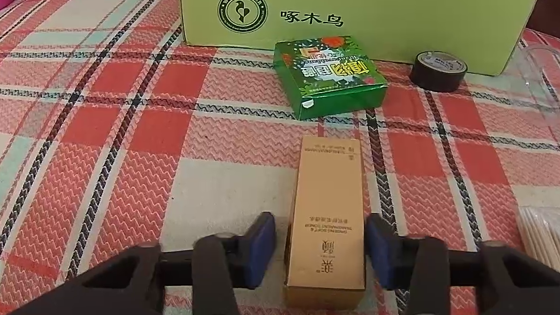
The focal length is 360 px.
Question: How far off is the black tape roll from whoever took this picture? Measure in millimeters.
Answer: 252 mm

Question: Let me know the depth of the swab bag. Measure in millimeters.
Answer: 163 mm

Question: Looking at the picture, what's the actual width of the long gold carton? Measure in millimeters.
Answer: 30 mm

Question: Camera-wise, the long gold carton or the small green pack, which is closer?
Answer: the long gold carton

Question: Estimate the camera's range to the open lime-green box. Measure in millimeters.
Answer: 243 mm

